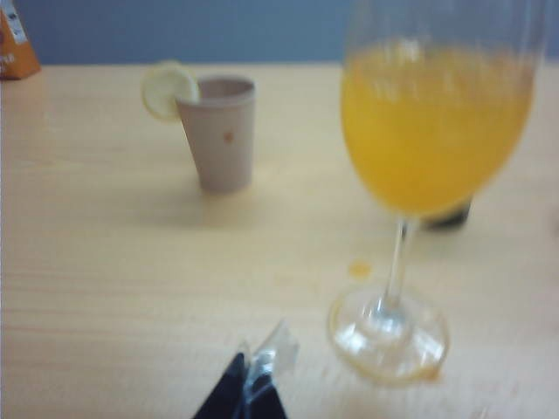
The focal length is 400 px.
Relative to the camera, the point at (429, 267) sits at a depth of 0.304 m.
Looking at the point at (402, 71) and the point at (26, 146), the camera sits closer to the point at (402, 71).
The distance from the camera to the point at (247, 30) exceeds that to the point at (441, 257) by 0.392 m.
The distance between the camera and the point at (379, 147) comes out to 0.156 m.
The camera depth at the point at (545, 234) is 0.333 m.
